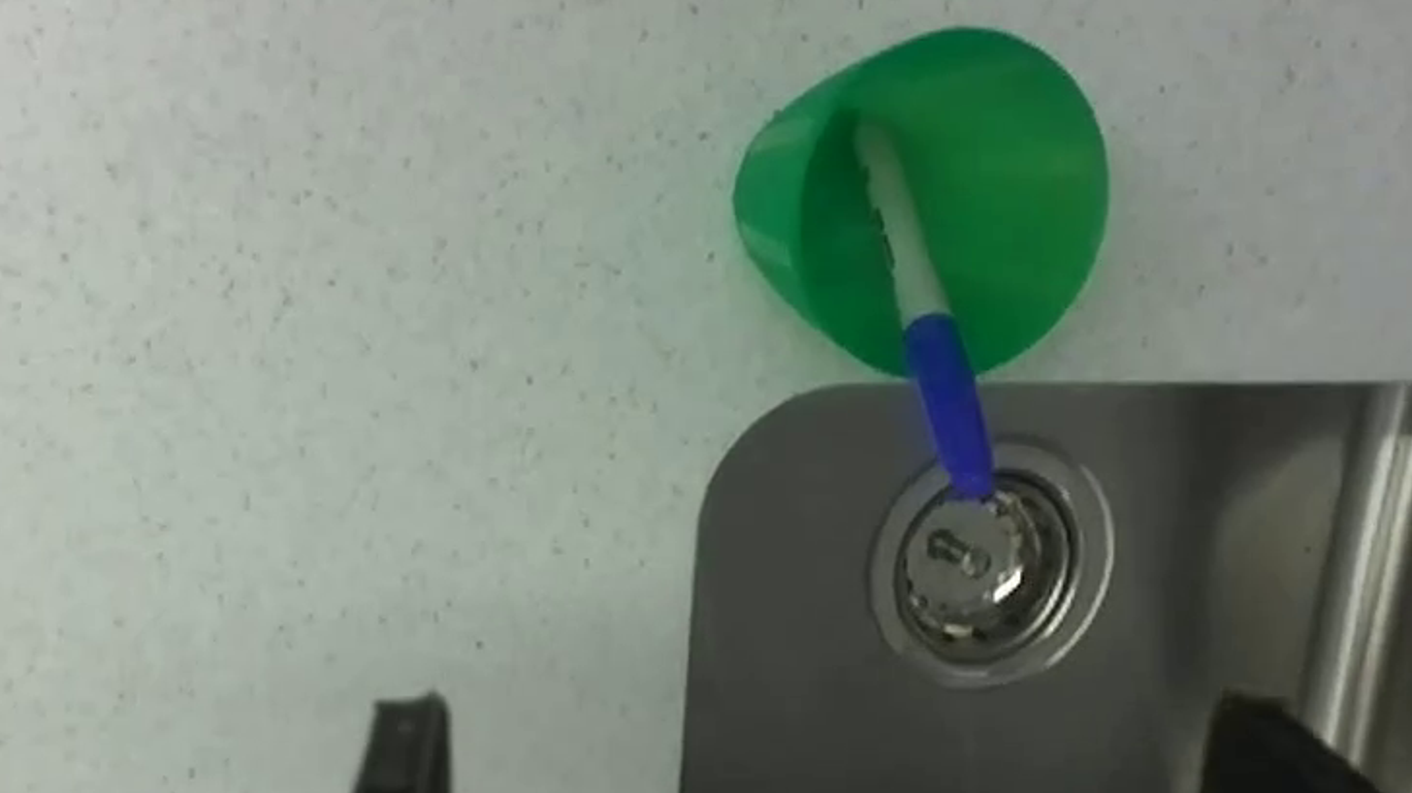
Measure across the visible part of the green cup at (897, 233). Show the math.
Actual size: about 8.0 cm
Edges: (794, 307), (1084, 100)
Size in the image = sqrt((1084 - 794)^2 + (307 - 100)^2) = 356 px
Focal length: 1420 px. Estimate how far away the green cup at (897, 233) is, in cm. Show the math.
Depth = focal length * actual size / size in the image = 1420 * 8.0 / 356 = 31.9 cm
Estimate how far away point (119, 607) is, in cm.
38.8
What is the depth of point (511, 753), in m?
0.426
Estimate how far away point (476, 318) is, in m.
0.387
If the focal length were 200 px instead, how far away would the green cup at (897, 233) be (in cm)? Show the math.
Depth = focal length * actual size / size in the image = 200 * 8.0 / 356 = 4.5 cm
